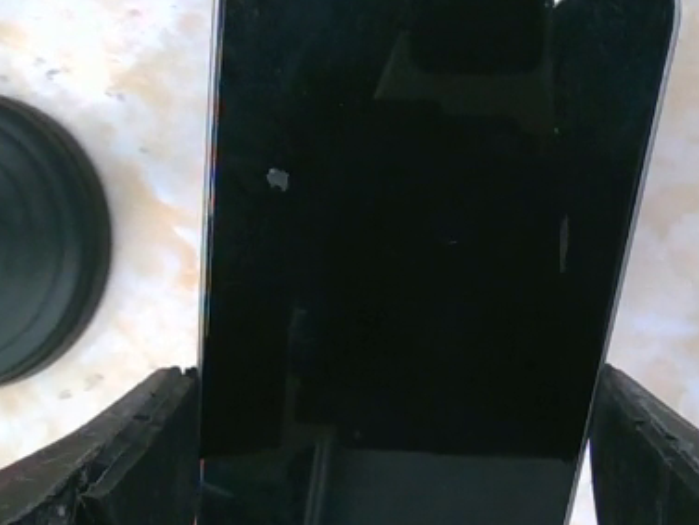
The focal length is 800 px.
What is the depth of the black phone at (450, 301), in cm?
13.3
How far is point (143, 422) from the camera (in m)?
0.113
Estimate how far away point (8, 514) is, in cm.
8.1
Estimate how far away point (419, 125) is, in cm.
12.4
